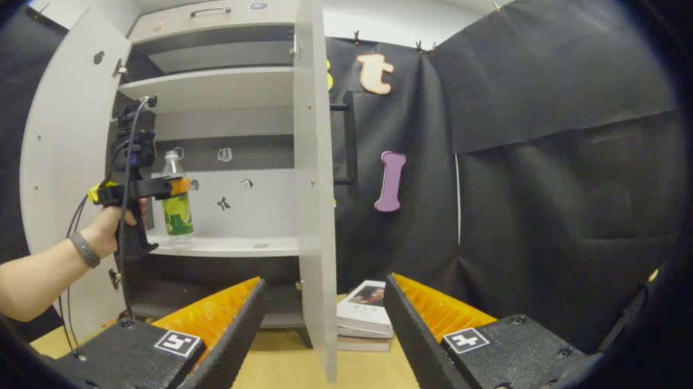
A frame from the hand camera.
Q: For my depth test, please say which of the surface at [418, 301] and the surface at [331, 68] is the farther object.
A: the surface at [331, 68]
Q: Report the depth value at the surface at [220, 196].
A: about 72 cm
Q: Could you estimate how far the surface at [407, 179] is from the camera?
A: about 109 cm
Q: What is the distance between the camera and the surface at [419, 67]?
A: about 111 cm
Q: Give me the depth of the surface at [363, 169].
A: about 104 cm
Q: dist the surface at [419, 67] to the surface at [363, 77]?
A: about 34 cm
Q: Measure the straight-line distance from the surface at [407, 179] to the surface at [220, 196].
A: about 79 cm
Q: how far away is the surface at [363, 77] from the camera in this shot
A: about 105 cm
